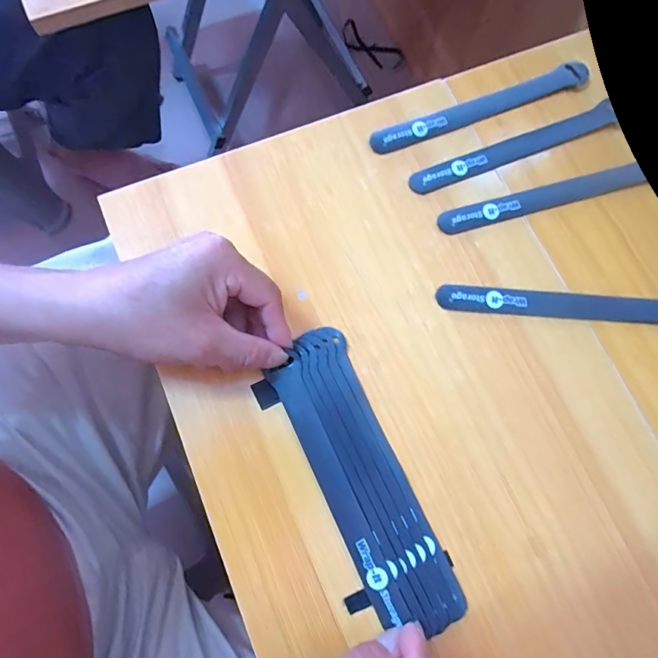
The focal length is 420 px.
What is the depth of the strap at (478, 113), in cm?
35.0
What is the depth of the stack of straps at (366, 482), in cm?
27.7
